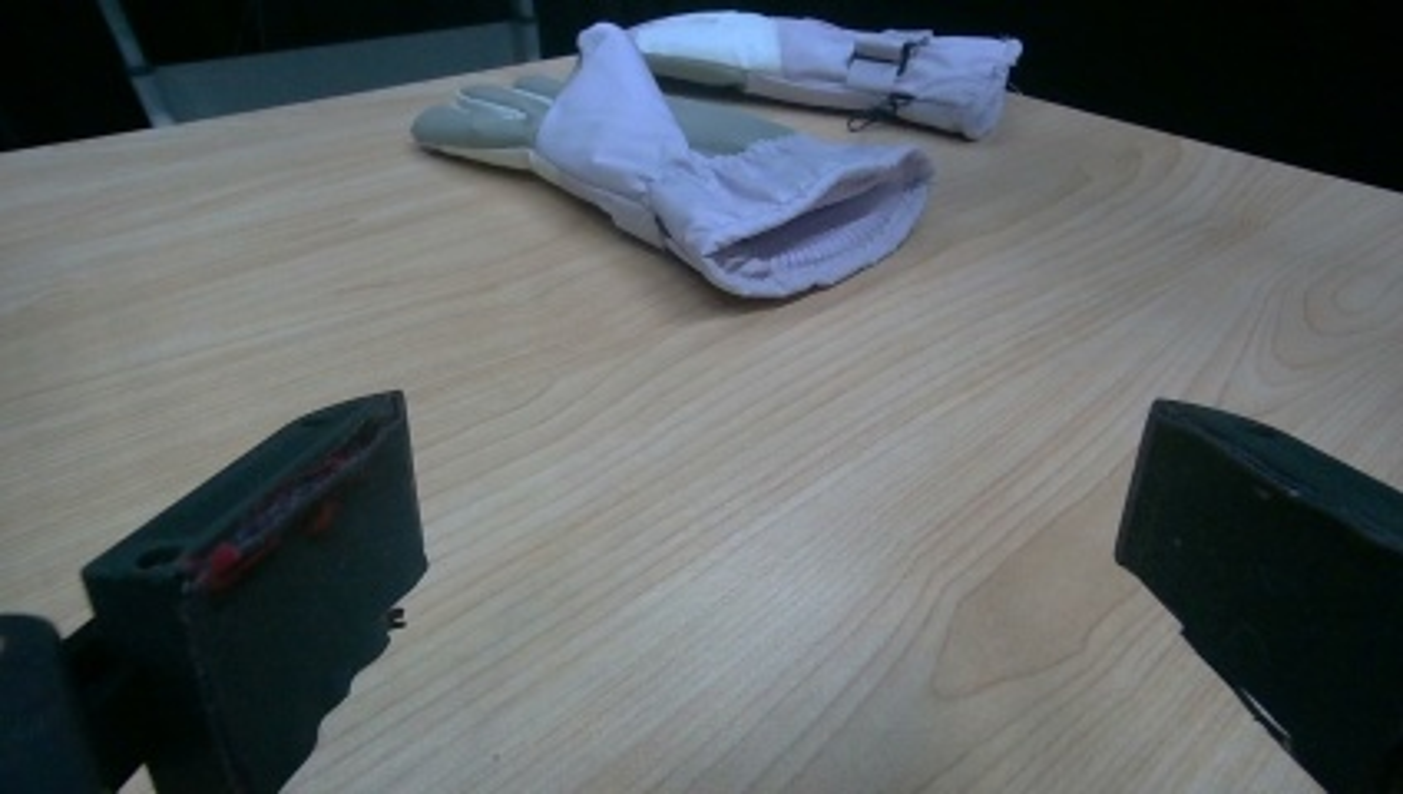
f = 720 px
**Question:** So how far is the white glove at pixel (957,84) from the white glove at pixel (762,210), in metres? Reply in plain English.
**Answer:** Around 0.196 m, point to point.

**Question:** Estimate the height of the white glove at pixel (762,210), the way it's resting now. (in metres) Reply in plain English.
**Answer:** I'd say 0.050 m.

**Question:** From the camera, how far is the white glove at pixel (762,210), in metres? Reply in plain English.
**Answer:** It's about 0.244 m away.

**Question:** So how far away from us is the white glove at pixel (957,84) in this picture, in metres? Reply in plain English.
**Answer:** Around 0.370 m.

